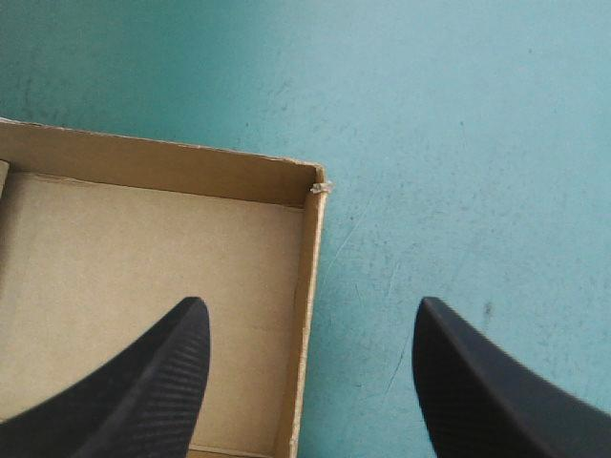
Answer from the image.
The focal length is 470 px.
Seen from the wrist camera, the box located at [121, 226] is offset from the fingertips by 14.0 cm to the left.
In this image, the depth of the box located at [121, 226] is roughly 35.7 cm.
